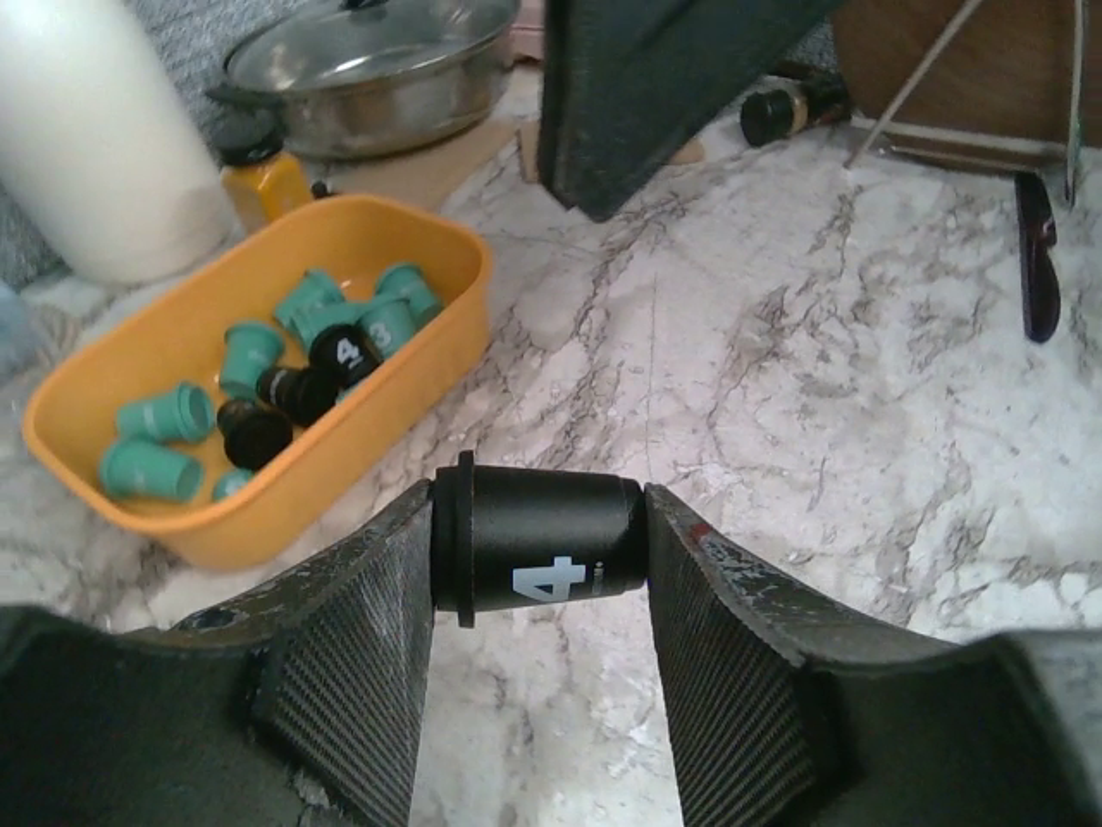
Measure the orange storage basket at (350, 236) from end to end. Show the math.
Real span ~ 24.4 cm
Edge pixels: (106, 518), (434, 216)
Span in pixels = sqrt((434 - 106)**2 + (518 - 216)**2) = 446 px
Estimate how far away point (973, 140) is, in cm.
48.5
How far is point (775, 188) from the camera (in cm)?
52.4
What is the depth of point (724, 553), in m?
0.100
